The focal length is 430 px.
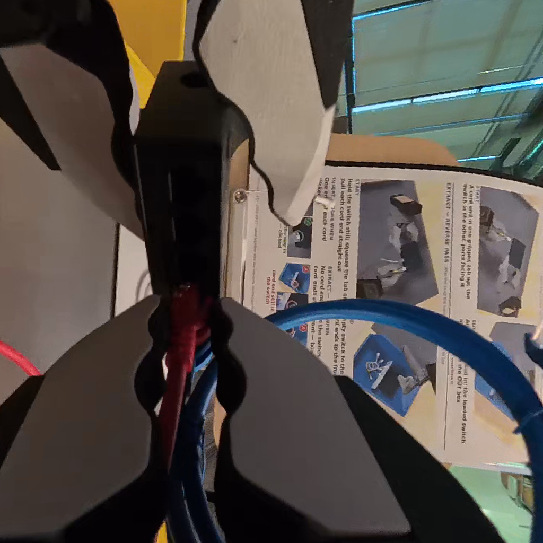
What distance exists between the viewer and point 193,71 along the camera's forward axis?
0.456 ft

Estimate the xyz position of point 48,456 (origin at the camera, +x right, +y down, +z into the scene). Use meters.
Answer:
(-0.039, 0.033, 0.066)

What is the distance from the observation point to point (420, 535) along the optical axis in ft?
0.210

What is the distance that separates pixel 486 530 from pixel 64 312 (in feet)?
1.201

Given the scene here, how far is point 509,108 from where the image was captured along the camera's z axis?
5810 mm

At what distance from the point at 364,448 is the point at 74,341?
356mm

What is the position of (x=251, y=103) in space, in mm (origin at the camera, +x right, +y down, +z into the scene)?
(-8, -45, 126)

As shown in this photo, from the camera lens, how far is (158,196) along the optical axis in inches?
4.68

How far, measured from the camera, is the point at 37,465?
6.4cm

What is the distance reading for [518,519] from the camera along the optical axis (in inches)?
154.87

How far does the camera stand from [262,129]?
0.435 feet

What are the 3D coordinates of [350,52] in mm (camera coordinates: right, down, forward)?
(675, -2072, 4666)

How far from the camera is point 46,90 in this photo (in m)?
0.117

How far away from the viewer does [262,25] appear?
0.112m
